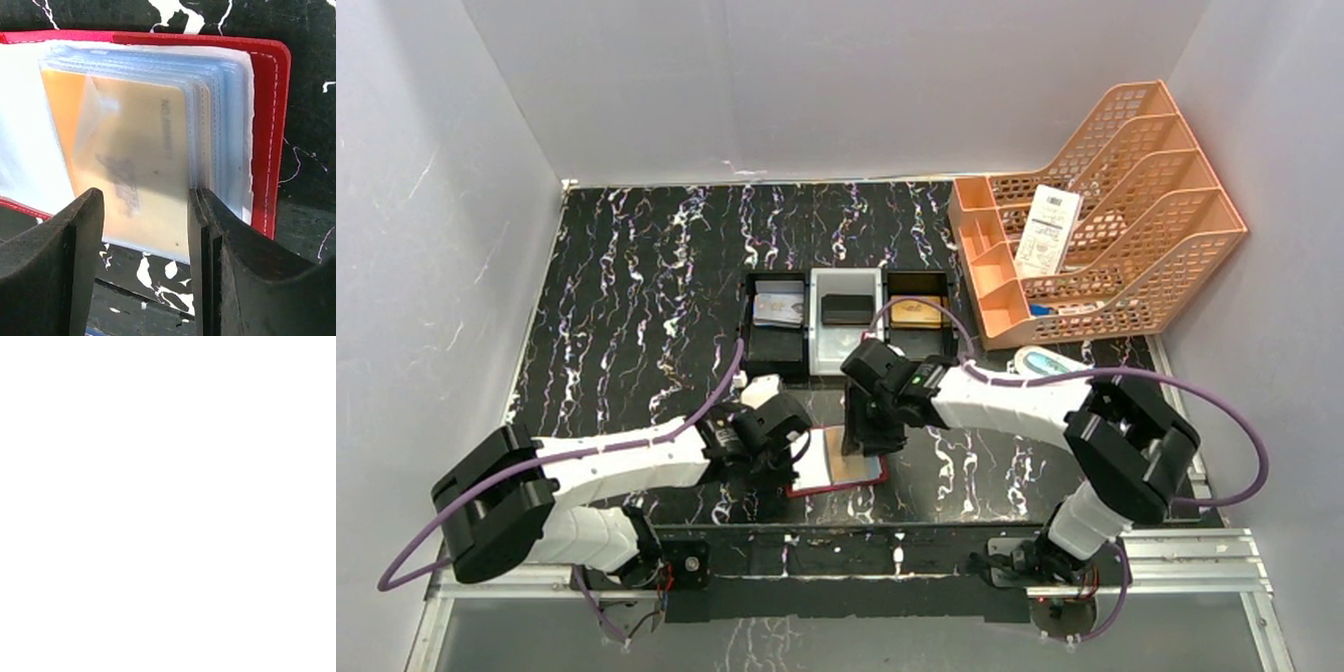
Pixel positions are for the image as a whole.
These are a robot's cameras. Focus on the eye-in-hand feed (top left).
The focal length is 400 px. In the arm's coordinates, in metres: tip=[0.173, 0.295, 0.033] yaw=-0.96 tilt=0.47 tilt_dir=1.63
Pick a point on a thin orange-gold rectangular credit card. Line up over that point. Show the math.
Thin orange-gold rectangular credit card: pixel (137, 148)
Going straight down, the gripper lands at: (151, 186)
Offset right in the picture: about -0.005 m
Offset up in the picture: about 0.017 m
Picture right, in the arm's axes = (cos(yaw), sin(yaw)) = (cos(-0.96), sin(-0.96)) = (0.574, -0.819)
Picture up, in the arm's axes = (-sin(yaw), cos(yaw)) = (0.819, 0.574)
Move = offset right * picture right + offset up * picture up = -0.005 * (0.574, -0.819) + 0.017 * (0.819, 0.574) = (0.011, 0.014) m
New position = tip + move = (0.173, 0.295) + (0.011, 0.014) = (0.184, 0.309) m
Distance to move = sqrt(0.011^2 + 0.014^2) = 0.018 m
Lined up before moving (within 0.02 m)? 0.018 < 0.02, so yes
